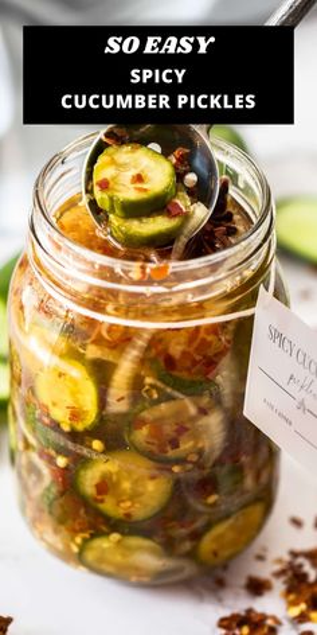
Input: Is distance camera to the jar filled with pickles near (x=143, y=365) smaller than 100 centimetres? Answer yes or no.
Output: Yes.
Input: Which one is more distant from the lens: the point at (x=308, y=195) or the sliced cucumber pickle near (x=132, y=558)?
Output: point at (x=308, y=195)
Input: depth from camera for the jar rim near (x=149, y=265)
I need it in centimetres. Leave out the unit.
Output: 54.2
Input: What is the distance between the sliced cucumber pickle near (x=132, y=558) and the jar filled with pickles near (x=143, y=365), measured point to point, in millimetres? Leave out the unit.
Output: 79
